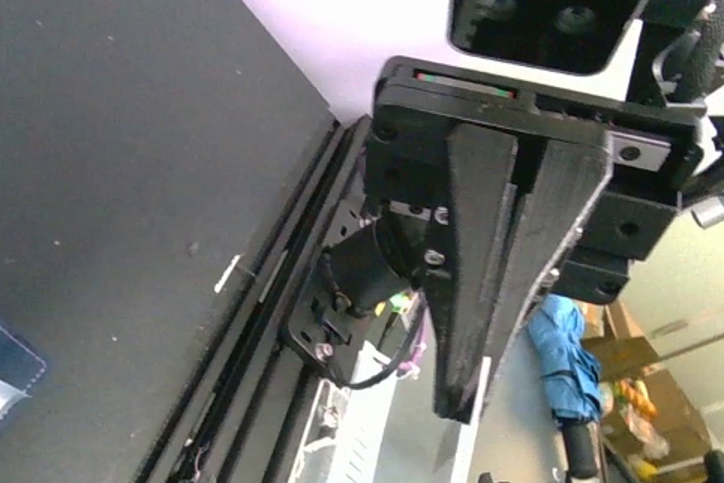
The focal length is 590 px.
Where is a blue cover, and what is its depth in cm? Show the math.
Location: (556, 326)
Edges: (542, 366), (588, 353)
Apparent size = sqrt((588 - 542)^2 + (366 - 353)^2) = 48 px
Physical size ≈ 6.3 cm
Depth = focal length * physical size / apparent size = 590 * 6.3 / 48 = 77.4 cm
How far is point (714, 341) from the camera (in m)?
3.352
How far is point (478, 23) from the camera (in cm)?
14.7
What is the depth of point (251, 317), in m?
0.413
